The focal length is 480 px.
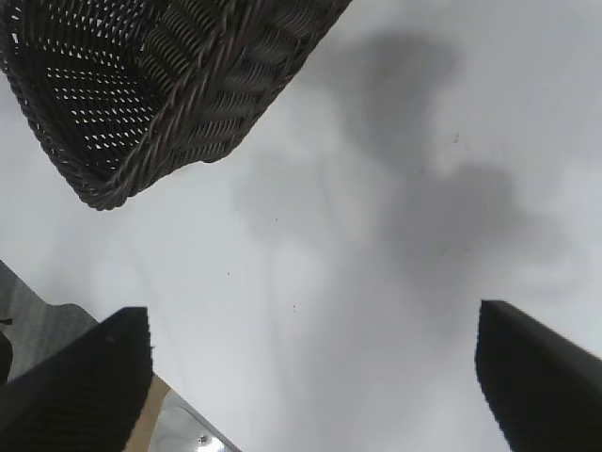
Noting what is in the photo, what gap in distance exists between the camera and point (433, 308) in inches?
10.80

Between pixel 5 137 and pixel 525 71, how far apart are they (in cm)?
48.6

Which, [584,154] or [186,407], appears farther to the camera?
[186,407]

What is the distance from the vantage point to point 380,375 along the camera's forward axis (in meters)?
0.290

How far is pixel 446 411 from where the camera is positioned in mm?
262

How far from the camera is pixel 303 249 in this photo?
0.321 m

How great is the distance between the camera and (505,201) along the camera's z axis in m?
0.257

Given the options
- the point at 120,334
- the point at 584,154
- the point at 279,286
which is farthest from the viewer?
the point at 279,286

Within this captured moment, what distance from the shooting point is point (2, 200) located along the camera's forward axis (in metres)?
0.501

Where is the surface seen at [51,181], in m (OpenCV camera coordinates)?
(-0.239, -0.032, 0.461)

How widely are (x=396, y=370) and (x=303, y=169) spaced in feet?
0.456

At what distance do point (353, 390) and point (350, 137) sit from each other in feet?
0.516

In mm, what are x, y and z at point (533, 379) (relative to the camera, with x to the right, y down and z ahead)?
(45, 32, 96)

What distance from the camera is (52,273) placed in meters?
0.466

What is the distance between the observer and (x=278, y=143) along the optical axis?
333 millimetres

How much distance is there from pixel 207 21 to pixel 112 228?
0.626ft

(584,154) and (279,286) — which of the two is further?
(279,286)

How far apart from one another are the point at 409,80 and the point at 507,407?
0.729 ft

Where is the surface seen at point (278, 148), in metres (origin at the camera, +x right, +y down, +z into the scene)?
(-0.017, -0.046, 0.333)

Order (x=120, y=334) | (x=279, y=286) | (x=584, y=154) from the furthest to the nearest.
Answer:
(x=279, y=286)
(x=584, y=154)
(x=120, y=334)

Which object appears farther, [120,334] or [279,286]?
[279,286]

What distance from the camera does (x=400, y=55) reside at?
29.4cm

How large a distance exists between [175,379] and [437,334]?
21.3 cm
